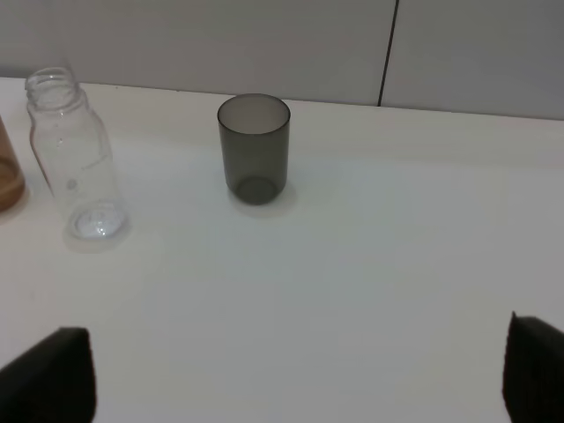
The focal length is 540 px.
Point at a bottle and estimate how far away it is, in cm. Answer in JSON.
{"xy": [69, 137], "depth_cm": 44.7}
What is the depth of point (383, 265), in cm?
52.5
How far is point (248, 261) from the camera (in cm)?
52.6
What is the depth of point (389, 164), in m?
0.651
